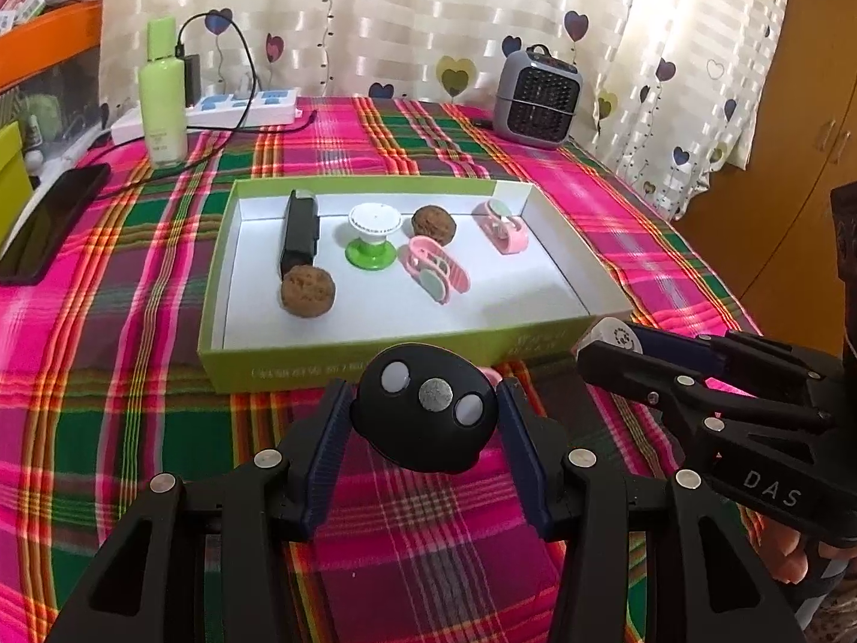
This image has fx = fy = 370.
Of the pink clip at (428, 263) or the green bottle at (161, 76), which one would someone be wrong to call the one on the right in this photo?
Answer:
the green bottle
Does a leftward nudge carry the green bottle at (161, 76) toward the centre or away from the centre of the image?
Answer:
away from the centre
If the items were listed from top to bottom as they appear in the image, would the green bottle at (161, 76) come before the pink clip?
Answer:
yes
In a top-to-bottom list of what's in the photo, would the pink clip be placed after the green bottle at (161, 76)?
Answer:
yes
